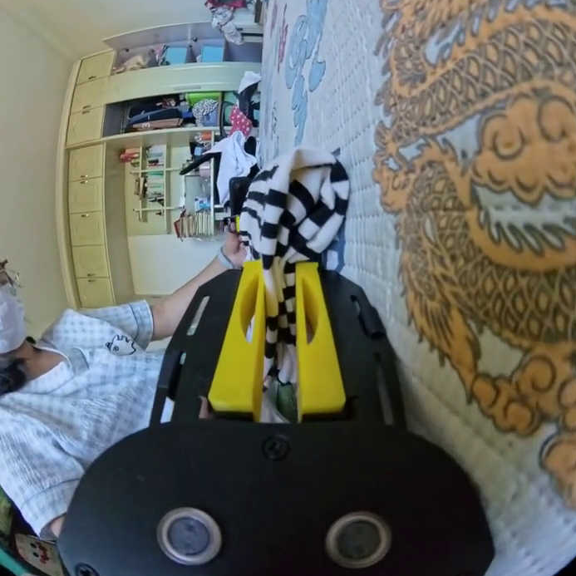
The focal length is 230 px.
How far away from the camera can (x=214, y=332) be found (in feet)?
0.265

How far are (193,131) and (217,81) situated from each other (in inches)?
23.57

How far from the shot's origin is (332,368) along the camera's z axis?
71 millimetres

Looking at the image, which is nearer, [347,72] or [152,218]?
[347,72]

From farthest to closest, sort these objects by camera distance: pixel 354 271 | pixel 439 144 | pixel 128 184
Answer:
1. pixel 128 184
2. pixel 354 271
3. pixel 439 144

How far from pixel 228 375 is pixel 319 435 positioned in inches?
1.28

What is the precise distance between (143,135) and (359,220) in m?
2.799

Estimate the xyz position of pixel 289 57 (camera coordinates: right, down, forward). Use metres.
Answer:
(0.004, -0.269, 0.192)

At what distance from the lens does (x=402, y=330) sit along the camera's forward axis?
0.076 meters

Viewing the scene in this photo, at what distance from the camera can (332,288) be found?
10.1 centimetres

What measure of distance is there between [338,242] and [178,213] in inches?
115.56

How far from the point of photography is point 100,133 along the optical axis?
1.661 meters

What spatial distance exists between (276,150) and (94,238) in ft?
9.247

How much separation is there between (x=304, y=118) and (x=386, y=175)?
0.471ft

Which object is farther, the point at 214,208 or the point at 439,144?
the point at 214,208

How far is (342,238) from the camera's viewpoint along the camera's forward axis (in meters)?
0.125

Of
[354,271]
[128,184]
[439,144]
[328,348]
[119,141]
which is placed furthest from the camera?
[128,184]

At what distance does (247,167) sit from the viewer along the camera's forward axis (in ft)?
2.159

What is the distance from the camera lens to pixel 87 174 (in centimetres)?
182.6

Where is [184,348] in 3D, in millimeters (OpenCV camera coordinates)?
(-36, 21, 75)

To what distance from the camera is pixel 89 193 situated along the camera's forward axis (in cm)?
190.0

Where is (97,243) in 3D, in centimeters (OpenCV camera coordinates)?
(-217.3, -47.1, 210.1)

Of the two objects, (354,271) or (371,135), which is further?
(354,271)
